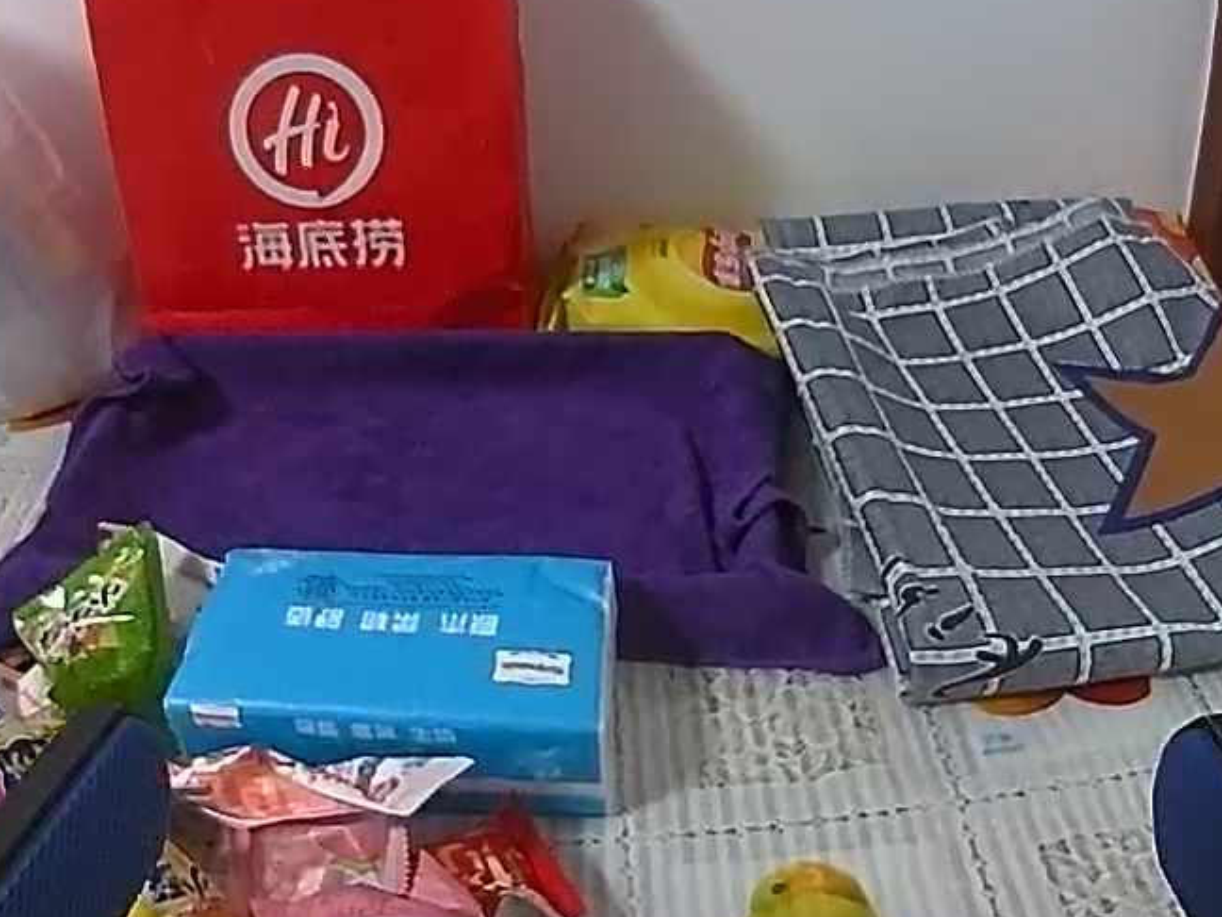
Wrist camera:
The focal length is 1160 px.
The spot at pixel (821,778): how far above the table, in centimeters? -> It's 0.0 cm up.
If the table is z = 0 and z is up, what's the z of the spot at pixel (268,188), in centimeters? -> Its height is 12.1 cm.
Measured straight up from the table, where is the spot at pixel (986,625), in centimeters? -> Its height is 3.5 cm.
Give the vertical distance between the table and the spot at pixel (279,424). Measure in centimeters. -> It's 0.0 cm up.
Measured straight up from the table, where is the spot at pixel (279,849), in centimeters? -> It's 2.5 cm up.
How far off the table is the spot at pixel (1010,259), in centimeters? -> It's 6.2 cm up.
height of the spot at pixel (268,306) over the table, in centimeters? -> It's 5.0 cm up.
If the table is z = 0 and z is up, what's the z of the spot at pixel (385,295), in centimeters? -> Its height is 5.7 cm.
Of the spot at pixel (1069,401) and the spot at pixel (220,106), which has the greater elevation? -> It's the spot at pixel (220,106).
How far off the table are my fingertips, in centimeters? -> The tips are 24.0 cm up.
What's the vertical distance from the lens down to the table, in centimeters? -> The camera is at 33.8 cm.
